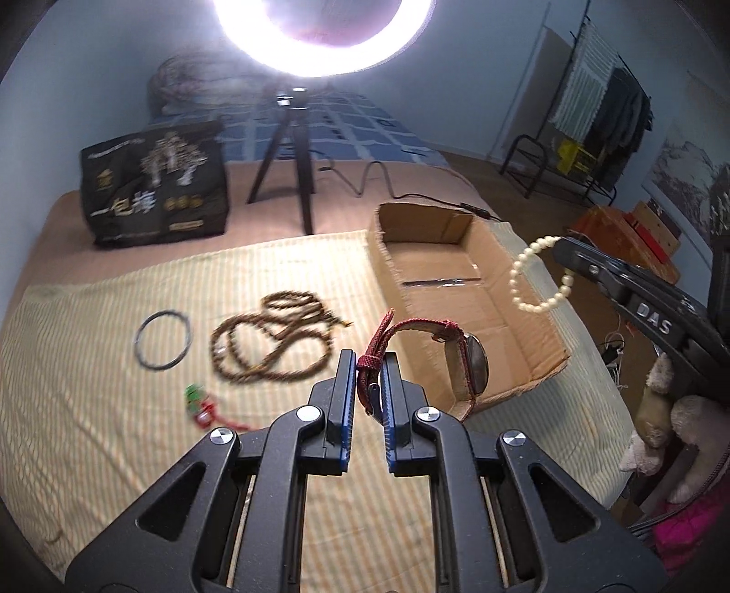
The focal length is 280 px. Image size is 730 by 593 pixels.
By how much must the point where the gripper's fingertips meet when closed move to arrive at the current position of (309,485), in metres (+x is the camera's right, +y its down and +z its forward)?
(-0.045, 0.122, 0.052)

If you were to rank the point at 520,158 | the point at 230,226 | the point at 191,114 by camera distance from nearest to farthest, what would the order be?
the point at 230,226 < the point at 191,114 < the point at 520,158

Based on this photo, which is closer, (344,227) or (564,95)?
(344,227)

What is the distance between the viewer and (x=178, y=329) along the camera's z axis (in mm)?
242

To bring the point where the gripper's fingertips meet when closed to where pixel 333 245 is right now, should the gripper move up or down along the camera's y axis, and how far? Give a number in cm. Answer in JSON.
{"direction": "up", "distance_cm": 9.3}

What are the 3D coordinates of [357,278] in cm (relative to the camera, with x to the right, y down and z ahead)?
(-1.0, -1.3, 34.0)

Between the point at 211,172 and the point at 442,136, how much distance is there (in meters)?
1.818

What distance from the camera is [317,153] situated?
1.964 feet

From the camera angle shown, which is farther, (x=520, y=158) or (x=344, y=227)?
(x=520, y=158)

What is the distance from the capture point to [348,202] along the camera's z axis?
1.497ft

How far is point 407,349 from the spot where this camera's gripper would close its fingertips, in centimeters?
13.4

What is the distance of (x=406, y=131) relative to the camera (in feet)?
2.968

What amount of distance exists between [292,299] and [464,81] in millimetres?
1867

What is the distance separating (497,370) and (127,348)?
40.5 cm

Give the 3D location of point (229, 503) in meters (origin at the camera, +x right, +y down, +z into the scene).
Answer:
(-0.032, 0.050, 0.046)

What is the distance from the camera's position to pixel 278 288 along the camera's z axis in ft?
1.002

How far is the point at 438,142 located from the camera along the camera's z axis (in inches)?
67.85

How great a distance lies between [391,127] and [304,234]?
2.416 feet

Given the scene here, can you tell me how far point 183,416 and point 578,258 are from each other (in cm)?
32.6

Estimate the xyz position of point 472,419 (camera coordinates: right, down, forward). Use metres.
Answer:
(0.107, 0.130, 0.246)

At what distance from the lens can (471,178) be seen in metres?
1.557

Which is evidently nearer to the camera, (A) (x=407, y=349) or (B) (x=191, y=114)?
(A) (x=407, y=349)

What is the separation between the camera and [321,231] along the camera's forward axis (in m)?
0.395

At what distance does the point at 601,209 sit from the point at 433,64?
4.255 feet

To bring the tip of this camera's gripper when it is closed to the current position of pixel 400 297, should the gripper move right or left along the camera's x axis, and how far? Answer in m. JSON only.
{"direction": "right", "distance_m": 0.032}

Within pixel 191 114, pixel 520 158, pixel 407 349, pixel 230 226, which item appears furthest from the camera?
pixel 520 158

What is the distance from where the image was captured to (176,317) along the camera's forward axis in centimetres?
25.0
